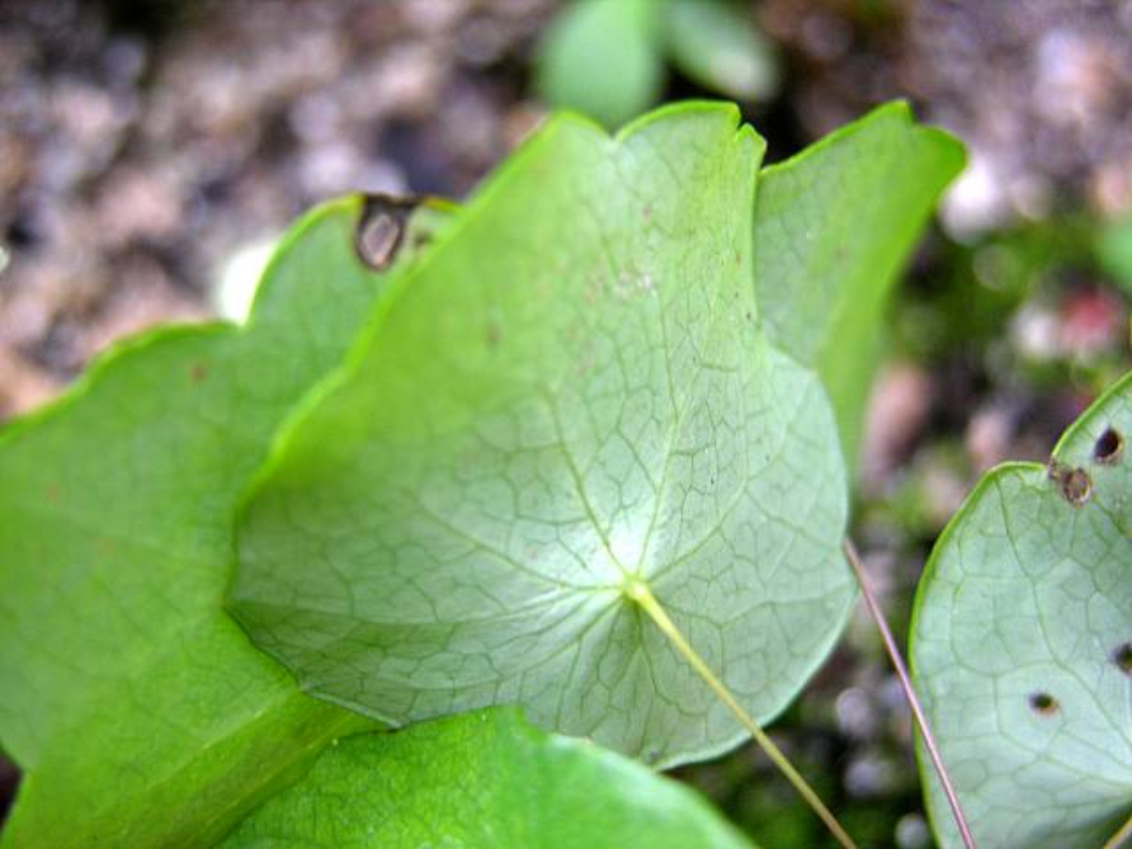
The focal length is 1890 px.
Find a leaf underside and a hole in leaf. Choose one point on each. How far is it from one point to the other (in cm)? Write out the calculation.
Leaf underside: at (565, 466), depth ≈ 12.2 cm
Hole in leaf: at (382, 229), depth ≈ 12.3 cm
Offset across the image ≈ 1.9 cm
Depth offset = 12.3 - 12.2 = 0.1 cm
Straight-line distance = sqrt(offset across the image^2 + depth offset^2) = sqrt(1.9^2 + 0.1^2) = 1.9 cm
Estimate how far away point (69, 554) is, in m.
0.12
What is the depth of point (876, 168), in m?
0.15
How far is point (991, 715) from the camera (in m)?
0.14
